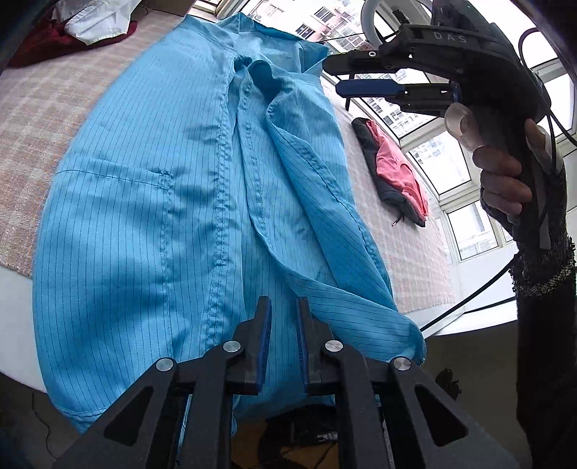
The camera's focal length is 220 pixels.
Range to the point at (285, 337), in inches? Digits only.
6.3

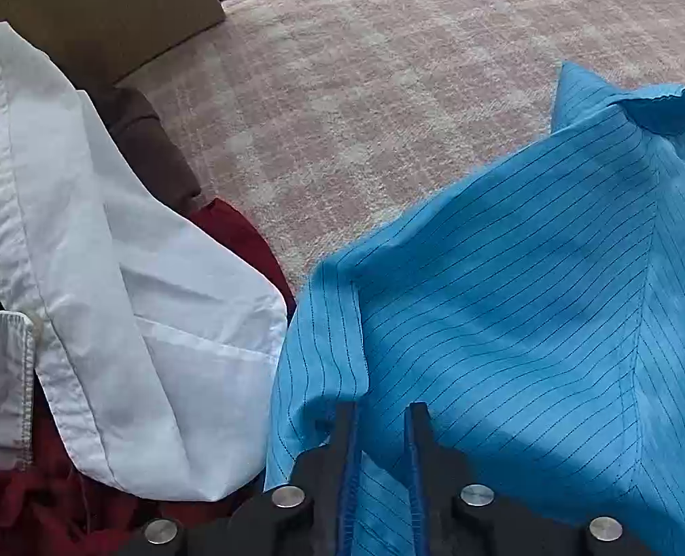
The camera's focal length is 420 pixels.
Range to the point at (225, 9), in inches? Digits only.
10.7

